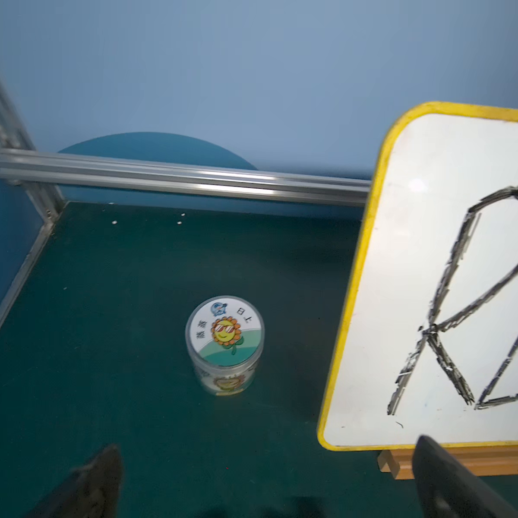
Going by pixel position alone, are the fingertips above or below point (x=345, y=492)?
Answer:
above
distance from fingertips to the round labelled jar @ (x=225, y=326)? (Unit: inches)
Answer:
about 8.3 in
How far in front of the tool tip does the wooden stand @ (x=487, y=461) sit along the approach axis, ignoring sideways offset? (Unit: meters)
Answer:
about 0.117 m
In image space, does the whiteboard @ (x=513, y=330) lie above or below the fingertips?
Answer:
above
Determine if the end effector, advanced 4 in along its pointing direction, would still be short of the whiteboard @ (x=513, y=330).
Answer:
yes
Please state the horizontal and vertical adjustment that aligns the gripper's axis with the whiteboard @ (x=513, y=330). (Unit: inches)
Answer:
8.0 in to the right / 2.0 in down
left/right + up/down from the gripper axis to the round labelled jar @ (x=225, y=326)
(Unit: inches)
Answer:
1.6 in to the left / 3.5 in down
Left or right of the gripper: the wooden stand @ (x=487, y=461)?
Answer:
right
